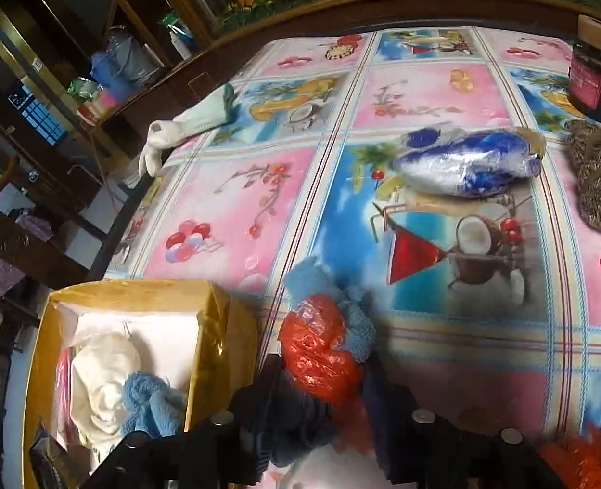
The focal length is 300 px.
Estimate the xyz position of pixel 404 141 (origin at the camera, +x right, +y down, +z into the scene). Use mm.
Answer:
(57, -60, 155)

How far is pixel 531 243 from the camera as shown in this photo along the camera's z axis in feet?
0.38

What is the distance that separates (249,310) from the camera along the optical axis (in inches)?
6.42

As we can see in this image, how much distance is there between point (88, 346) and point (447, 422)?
207 mm

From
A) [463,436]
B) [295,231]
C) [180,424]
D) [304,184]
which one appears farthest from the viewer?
[304,184]

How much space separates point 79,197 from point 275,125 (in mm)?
3560

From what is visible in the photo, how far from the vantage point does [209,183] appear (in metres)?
0.26

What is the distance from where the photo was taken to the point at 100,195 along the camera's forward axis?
258.3cm

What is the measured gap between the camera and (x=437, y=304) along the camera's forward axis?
0.12 m

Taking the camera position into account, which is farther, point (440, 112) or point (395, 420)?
point (440, 112)

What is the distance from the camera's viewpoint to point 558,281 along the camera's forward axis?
0.10m

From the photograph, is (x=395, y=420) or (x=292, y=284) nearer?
(x=395, y=420)

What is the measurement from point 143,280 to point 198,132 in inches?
8.35

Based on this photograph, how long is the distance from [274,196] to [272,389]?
0.471 ft

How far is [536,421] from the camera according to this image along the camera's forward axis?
0.07 metres

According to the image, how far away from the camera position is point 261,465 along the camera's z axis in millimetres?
64

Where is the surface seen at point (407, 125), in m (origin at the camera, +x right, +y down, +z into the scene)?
(0.077, -0.091, 0.200)

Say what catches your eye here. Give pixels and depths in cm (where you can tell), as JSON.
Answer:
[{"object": "dark jar", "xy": [596, 76]}, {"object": "box", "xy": [216, 337], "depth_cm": 11.7}, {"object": "white glove", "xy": [183, 129], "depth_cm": 29.8}]
